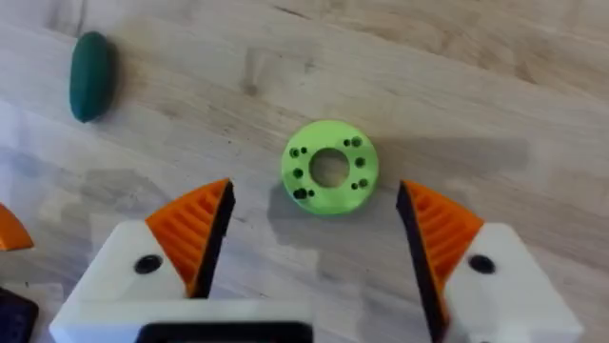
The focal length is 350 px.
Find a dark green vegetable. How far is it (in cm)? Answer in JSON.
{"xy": [93, 56], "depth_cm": 33.6}
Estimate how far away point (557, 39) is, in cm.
31.2
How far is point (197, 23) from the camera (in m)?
0.350
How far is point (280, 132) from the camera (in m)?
0.342
